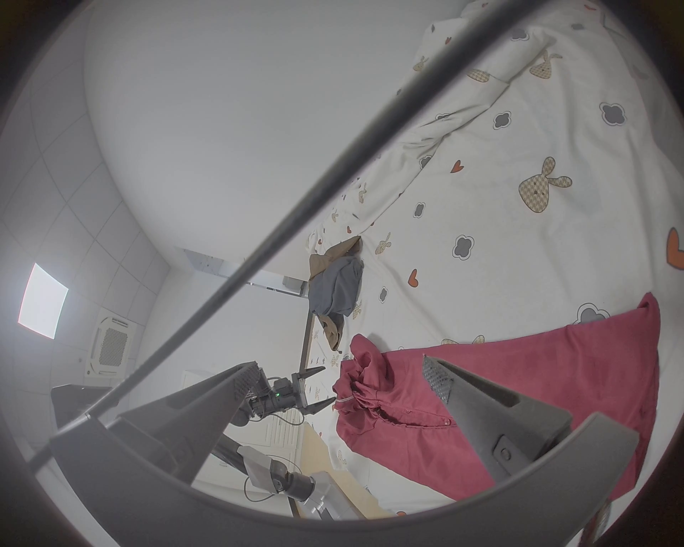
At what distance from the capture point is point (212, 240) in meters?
1.830

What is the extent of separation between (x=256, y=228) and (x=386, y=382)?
168.8cm

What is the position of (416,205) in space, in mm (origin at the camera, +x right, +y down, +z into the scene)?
(203, -183, 459)

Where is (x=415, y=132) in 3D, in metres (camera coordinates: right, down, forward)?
(0.195, -0.370, 0.392)

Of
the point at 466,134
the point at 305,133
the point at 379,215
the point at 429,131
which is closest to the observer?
the point at 466,134

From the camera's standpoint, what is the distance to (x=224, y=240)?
1817 mm

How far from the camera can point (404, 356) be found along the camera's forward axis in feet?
1.083

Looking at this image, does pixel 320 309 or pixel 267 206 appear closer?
pixel 320 309

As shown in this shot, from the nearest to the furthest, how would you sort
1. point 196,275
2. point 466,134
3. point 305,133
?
point 466,134, point 305,133, point 196,275

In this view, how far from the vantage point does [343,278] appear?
69.3cm

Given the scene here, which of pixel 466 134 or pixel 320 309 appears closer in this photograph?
pixel 466 134

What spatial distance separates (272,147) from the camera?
0.954 meters

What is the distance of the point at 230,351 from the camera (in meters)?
2.727

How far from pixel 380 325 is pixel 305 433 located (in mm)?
2651

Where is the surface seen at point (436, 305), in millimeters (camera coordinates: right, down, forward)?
(177, 59, 316)

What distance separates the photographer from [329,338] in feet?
2.691

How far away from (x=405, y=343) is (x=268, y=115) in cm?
122.1

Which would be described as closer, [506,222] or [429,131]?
[506,222]

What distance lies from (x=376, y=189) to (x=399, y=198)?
10.7 centimetres

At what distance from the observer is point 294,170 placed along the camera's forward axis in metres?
1.089

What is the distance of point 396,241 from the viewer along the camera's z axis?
1.708 ft

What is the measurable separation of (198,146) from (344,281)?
136.6 cm

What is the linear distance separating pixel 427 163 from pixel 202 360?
3.685 m
